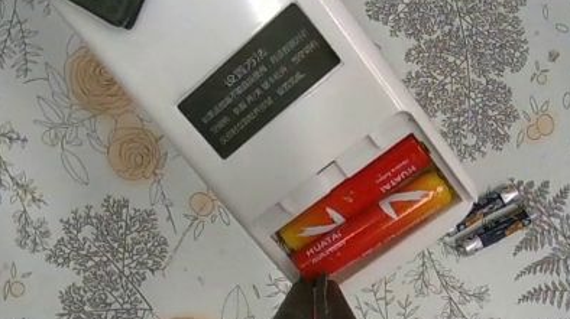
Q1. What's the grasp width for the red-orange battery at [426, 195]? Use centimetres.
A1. 1.0 centimetres

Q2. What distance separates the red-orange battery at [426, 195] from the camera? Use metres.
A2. 0.140 metres

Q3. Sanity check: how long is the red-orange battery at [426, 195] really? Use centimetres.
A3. 4.3 centimetres

